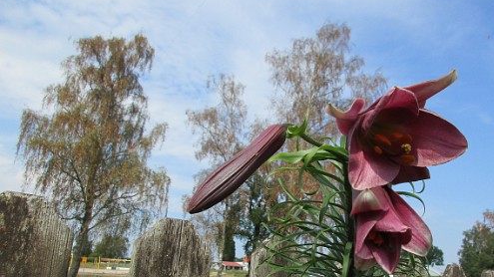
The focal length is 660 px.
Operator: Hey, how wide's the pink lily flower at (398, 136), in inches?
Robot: Maybe 5.8 inches.
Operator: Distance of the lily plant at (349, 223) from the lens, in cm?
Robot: Roughly 102.2 centimetres from the viewpoint.
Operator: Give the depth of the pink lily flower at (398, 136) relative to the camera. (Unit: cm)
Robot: The depth is 92.9 centimetres.
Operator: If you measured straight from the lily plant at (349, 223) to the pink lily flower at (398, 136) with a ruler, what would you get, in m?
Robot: I get 0.171 metres.
